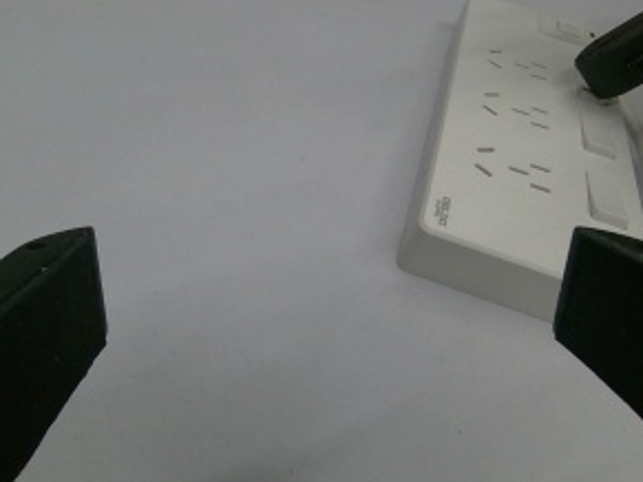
**Is point [602, 352] more distant from the camera than 200 millimetres?
A. Yes
B. No**
B

**Roughly how much farther back than the strip near [520, 164] is point [473, 34]?
A. 118 millimetres
B. 66 millimetres**
B

**Camera-to-point [184, 189] range?
A. 348 millimetres
B. 194 millimetres**
B

**Of point [144, 237] and point [197, 89], which sits deeper in the scene?
A. point [197, 89]
B. point [144, 237]**
A

**How far back from the lens is point [264, 85]?
A. 248 millimetres
B. 540 millimetres
C. 114 millimetres**
A

**Using depth, how far is the strip near [520, 164] from point [473, 34]?
A. 106 millimetres
B. 153 millimetres
C. 74 millimetres**
A

**How far into the scene is point [436, 138], counting from the camera?
A. 427 millimetres
B. 211 millimetres**
B

